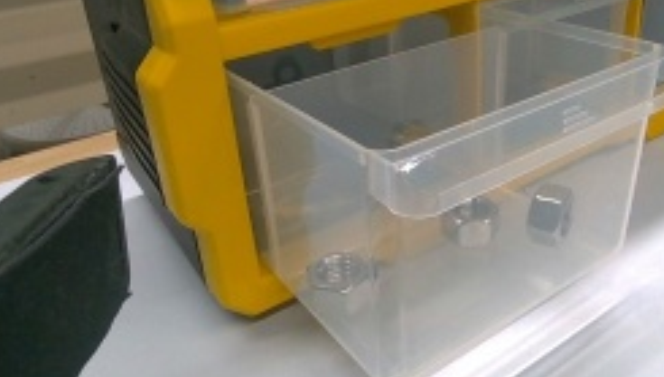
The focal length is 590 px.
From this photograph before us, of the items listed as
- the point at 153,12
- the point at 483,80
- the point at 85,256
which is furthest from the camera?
the point at 483,80

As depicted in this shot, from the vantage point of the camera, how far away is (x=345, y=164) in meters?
0.146

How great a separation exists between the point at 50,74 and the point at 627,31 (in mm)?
1296

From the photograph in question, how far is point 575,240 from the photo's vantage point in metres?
0.200

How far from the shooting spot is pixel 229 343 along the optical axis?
9.11 inches

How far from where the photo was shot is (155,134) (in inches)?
7.49

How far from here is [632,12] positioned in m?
0.306

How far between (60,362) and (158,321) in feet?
0.599

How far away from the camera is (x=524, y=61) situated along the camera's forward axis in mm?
231

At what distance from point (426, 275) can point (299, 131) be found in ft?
0.173

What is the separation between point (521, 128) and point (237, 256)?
113 mm

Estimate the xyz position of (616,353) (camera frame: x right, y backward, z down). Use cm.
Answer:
(10.0, -20.9, 5.8)

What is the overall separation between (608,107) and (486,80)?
0.286 ft

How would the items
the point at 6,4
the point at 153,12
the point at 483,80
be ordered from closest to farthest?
the point at 153,12 → the point at 483,80 → the point at 6,4

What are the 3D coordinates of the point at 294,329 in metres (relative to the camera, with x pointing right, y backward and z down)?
(-0.015, -0.235, 0.055)

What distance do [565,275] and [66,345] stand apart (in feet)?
0.574

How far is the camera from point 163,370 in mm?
222

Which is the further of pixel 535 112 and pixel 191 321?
pixel 191 321

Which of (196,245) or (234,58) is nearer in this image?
(234,58)

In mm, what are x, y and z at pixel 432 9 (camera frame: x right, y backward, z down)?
(40, -230, -72)

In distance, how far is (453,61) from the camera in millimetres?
233

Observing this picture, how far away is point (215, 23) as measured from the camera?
177mm

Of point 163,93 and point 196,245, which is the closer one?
point 163,93
